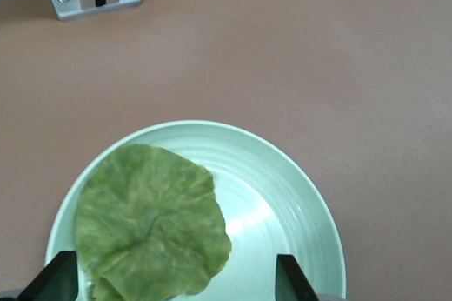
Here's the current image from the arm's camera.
left or right: which way does the lettuce go to reach the plate at (x=290, y=209)?

right

Would the gripper's fingertips be past the plate at (x=290, y=209) after a 47 millimeters push forward? Write 1 for yes and 0 for no.

0

